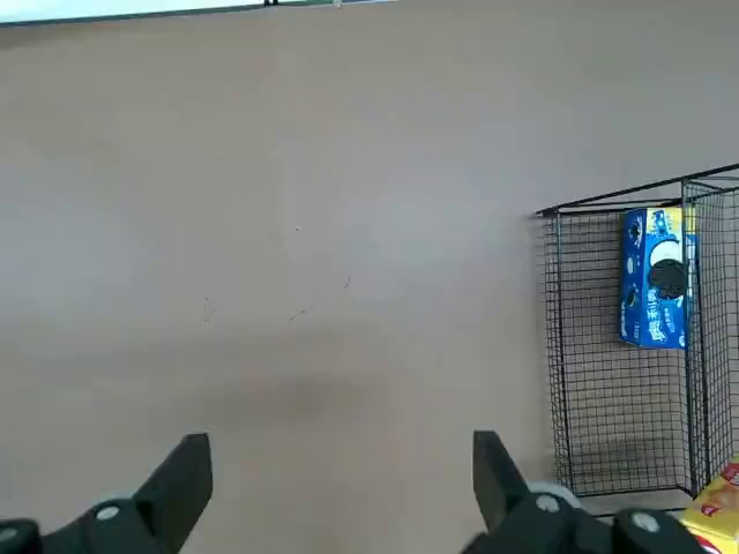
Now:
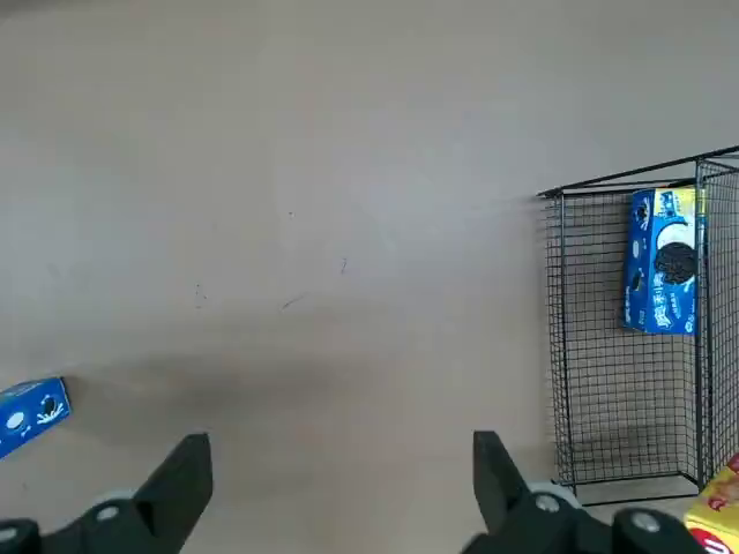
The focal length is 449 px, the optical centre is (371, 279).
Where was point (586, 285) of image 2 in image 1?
[582, 300]
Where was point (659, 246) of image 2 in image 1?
[652, 262]
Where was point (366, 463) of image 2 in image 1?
[369, 474]
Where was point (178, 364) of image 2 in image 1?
[186, 375]
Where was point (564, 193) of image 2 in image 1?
[560, 211]
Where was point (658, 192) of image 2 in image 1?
[650, 211]
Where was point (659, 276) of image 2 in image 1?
[653, 291]
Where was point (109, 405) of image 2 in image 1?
[117, 415]
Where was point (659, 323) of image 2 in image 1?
[654, 337]
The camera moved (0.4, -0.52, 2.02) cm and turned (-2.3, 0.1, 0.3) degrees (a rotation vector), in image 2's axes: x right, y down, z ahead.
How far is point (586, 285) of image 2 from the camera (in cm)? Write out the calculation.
Match in image 1: (582, 300)
Lens distortion: small
With the camera's turn undone = (582, 300) rotated by (2.3, -0.1, -0.3) degrees = (581, 281)
Shift in x = 581 - 586 = -5 px, too small to triangulate
Estimated depth ≈ 59.3 cm
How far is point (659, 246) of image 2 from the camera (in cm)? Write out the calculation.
Match in image 1: (652, 262)
Lens distortion: small
With the camera's turn undone = (652, 262) rotated by (2.3, -0.1, -0.3) degrees = (651, 242)
Shift in x = 651 - 659 = -8 px, too small to triangulate
Estimated depth ≈ 53.0 cm
